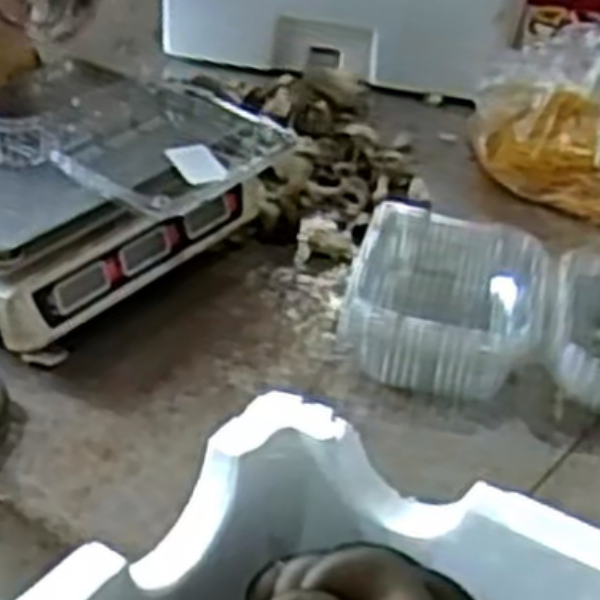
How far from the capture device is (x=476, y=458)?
931 millimetres

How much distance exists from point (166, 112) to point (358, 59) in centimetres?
51.2

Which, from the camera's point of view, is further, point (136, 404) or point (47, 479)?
point (136, 404)

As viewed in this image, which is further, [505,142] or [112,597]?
[505,142]

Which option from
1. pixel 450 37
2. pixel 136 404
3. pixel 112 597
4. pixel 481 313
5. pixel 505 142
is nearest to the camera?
pixel 112 597

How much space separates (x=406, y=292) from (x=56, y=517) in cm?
42.0

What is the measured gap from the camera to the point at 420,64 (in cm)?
155.4

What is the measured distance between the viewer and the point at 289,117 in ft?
4.576

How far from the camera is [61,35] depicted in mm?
1099

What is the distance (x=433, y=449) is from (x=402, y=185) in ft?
1.555

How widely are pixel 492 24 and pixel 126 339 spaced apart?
70.6 cm

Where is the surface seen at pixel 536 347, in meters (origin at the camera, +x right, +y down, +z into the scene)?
(0.193, 0.039, 0.982)

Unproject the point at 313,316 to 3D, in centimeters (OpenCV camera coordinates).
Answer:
(1.2, 1.6, 110.5)

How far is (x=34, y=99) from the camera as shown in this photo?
3.985ft

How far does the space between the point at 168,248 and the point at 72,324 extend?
135 mm

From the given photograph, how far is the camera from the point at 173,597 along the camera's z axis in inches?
24.68

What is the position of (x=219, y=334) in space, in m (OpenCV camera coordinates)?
(-0.072, 0.031, 1.063)

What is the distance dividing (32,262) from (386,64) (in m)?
0.724

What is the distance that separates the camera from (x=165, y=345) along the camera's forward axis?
3.427ft

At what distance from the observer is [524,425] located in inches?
38.63

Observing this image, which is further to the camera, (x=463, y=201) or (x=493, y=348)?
(x=463, y=201)

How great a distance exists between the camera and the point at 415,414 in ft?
3.229

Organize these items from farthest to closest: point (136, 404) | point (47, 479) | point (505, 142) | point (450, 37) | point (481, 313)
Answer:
point (450, 37) → point (505, 142) → point (481, 313) → point (136, 404) → point (47, 479)
